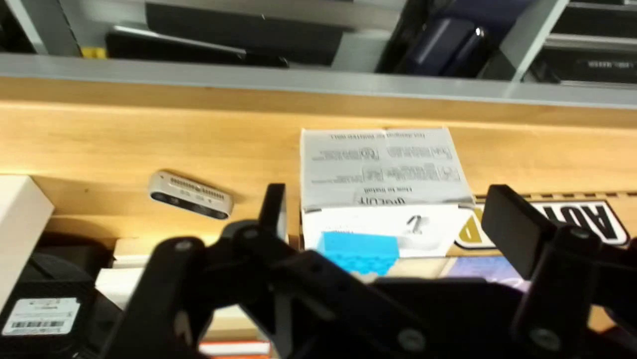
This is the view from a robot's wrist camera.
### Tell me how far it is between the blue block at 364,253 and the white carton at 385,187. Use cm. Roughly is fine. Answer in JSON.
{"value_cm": 6}

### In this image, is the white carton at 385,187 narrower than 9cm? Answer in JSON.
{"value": false}

